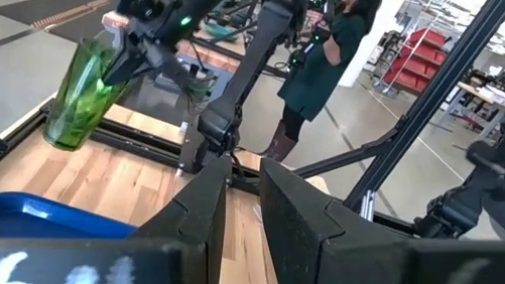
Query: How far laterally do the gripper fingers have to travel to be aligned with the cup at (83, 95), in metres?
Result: left by 0.195
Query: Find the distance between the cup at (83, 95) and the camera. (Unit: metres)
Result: 0.450
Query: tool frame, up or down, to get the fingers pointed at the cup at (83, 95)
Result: down
